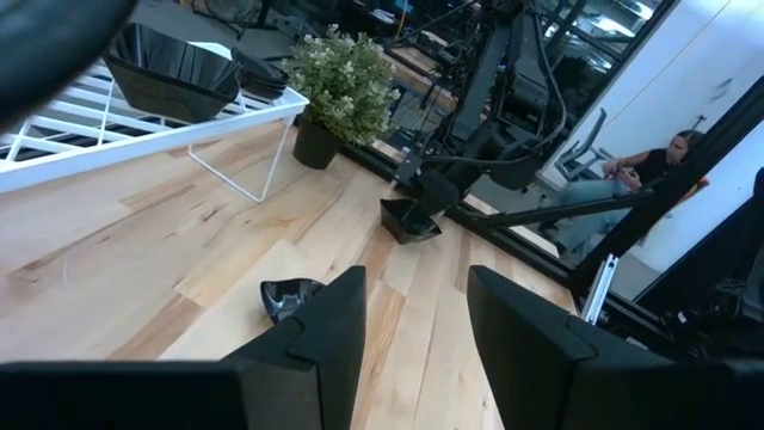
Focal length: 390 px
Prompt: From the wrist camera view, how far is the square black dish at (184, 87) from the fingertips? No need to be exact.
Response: 25 centimeters

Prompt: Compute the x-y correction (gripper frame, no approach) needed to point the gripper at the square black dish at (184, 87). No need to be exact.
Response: left 15 centimeters, up 5 centimeters

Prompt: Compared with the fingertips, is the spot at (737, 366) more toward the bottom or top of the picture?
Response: bottom

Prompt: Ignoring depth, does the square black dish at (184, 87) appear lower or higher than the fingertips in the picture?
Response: higher

